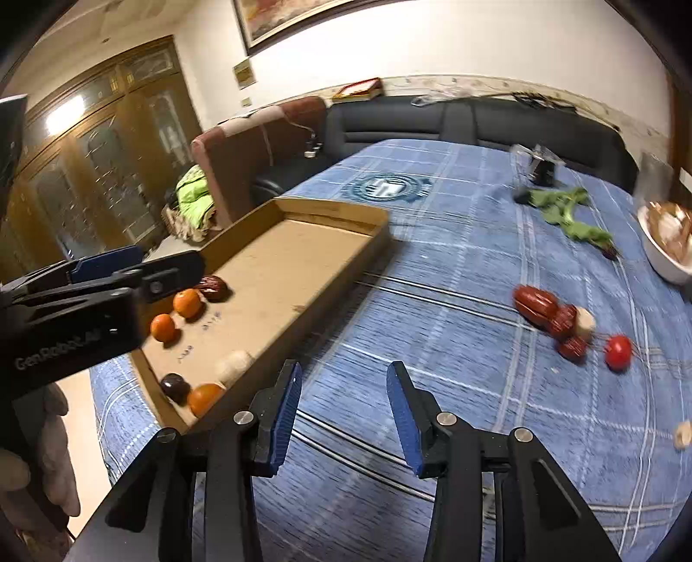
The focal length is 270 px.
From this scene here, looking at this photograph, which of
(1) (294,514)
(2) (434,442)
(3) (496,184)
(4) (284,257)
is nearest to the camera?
(2) (434,442)

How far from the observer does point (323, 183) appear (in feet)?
1.562

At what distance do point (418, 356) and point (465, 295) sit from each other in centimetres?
8.1

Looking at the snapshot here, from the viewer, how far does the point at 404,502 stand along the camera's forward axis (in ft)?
0.400

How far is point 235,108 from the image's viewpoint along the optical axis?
2146mm

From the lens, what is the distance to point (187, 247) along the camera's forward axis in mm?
2275

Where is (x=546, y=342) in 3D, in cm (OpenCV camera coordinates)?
(17.3, 3.7, 17.3)

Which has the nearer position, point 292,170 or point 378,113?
point 378,113

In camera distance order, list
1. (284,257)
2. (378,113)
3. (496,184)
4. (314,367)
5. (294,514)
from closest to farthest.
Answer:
(294,514) → (314,367) → (284,257) → (496,184) → (378,113)

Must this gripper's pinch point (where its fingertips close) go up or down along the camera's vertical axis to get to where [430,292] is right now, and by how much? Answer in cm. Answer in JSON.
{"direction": "up", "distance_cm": 4.2}

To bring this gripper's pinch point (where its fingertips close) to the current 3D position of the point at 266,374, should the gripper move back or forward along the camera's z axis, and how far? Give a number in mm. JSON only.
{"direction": "forward", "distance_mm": 66}

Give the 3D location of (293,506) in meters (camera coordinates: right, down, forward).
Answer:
(-0.031, 0.132, 0.129)

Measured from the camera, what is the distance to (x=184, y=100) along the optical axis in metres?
2.196

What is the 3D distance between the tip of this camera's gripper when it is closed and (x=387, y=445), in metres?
0.070

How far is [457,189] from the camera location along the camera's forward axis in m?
0.380

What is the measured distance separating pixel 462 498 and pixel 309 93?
2.279 m

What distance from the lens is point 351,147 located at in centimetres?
142.4

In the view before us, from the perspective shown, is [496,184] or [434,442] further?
[496,184]

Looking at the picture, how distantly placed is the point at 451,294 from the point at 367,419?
0.138 meters

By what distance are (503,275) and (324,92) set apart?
6.580 feet

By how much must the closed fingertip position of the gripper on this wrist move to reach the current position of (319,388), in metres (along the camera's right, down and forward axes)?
(-0.018, 0.032, 0.064)

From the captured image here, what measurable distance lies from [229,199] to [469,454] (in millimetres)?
1659

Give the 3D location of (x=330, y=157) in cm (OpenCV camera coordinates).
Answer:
(-7.2, -90.0, 152.5)

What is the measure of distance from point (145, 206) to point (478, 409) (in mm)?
3586

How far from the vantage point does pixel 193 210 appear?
1.729 metres

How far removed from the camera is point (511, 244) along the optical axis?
26.0 centimetres

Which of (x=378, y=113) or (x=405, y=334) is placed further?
(x=378, y=113)
